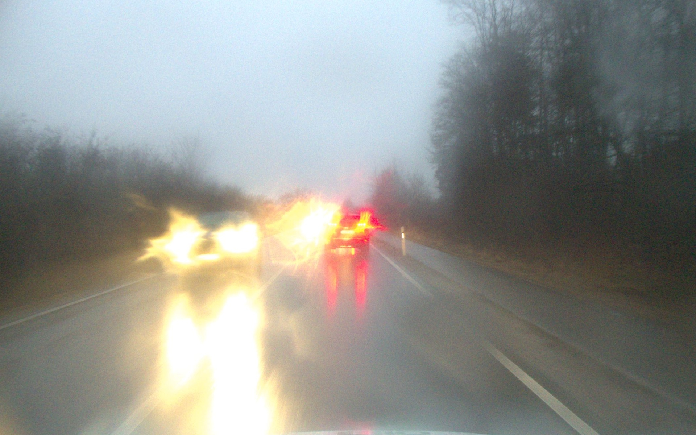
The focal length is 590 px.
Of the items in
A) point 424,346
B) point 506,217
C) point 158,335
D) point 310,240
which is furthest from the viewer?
point 506,217

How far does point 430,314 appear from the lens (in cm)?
884

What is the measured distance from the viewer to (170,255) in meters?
31.8

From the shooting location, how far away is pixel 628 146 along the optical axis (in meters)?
24.6

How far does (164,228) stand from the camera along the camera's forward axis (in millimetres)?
31381

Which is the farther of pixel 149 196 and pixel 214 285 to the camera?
pixel 149 196

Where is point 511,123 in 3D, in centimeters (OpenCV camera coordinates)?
(608, -334, 2256)

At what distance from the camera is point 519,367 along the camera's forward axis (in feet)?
20.2

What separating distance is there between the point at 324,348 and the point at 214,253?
930 cm

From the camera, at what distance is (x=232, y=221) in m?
15.7

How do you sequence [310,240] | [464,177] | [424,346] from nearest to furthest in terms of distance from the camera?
[424,346], [310,240], [464,177]

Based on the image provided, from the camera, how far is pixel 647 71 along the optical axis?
19.0 meters

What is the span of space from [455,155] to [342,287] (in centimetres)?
1375

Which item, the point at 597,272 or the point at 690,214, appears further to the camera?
the point at 690,214

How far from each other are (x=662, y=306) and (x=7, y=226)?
16.2 metres

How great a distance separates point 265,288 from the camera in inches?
475

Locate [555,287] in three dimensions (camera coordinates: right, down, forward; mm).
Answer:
(4992, 1732, 14490)

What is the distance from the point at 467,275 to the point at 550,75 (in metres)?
7.07

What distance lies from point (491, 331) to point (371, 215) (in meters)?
13.7

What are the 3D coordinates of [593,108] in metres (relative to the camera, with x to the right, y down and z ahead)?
(6.90, -2.90, 16.83)

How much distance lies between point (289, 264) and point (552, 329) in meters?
10.2

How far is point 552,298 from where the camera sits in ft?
39.7

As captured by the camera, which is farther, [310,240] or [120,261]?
[120,261]
